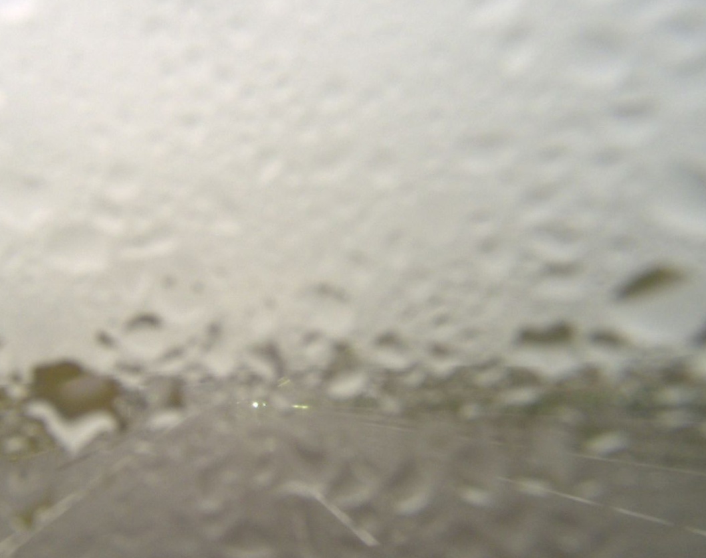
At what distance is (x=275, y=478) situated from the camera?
1175 cm

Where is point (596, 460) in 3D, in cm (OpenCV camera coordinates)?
(531, 424, 1536)

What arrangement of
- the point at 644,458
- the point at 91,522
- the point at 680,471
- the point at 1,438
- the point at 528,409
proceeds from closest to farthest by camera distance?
the point at 91,522, the point at 680,471, the point at 644,458, the point at 528,409, the point at 1,438

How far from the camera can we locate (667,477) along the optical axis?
41.4 feet

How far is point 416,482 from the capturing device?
11.4 metres

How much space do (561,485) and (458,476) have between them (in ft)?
5.59

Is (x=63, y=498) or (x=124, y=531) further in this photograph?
(x=63, y=498)

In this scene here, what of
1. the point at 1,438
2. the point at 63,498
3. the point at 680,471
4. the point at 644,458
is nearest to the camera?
the point at 63,498

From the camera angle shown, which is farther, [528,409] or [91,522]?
[528,409]

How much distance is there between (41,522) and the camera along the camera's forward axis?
7160 mm

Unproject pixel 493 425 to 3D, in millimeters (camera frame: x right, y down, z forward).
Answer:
(4679, 5249, 23155)

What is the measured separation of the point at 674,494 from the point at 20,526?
32.8 ft

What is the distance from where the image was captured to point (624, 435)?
658 inches

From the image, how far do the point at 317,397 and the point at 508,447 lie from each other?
45.3m

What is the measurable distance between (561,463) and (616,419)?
324 centimetres

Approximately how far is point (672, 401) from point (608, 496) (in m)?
6.83

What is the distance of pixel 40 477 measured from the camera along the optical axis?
38.3 ft

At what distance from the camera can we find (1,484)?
34.7 feet

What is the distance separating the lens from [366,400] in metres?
42.9

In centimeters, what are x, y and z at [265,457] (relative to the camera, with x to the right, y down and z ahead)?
(-242, 474, 1602)

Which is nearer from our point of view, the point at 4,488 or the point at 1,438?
the point at 4,488

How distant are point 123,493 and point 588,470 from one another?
964cm

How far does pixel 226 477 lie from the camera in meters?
11.8
